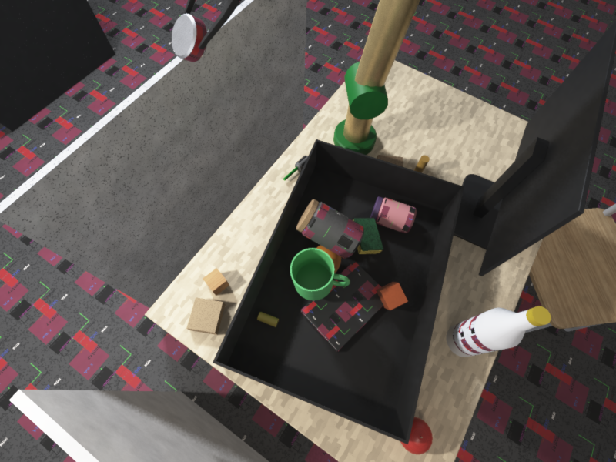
How much distance separates the camera from the book seen at x=345, y=307 (mm)? Roughly is fine. Return JSON. Answer: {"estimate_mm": 846}
How much distance separates the camera from the bottle seen at x=493, y=330 (mm)? Roughly is fine. Return JSON. Answer: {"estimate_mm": 657}
How much distance separates the camera from the jar seen at x=393, y=214 (mm)? Roughly is fine. Return JSON. Answer: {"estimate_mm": 902}
How much distance separates the camera from the monitor seen at x=543, y=168 (mm)? Roughly is fine. Return JSON. Answer: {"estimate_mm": 720}
How much distance separates the camera from the point at x=302, y=385 (mm)? Roughly is fine. Return JSON. Answer: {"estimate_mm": 789}
